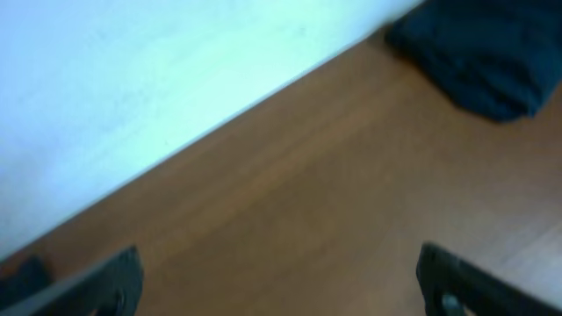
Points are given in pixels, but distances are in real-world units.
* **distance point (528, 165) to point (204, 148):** 0.491 m
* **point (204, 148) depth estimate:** 0.475 m
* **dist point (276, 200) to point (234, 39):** 0.233 m
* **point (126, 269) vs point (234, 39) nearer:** point (126, 269)
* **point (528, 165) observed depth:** 0.408 m
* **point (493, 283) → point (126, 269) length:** 0.098 m
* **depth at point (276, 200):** 0.425 m
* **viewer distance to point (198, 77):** 0.392 m
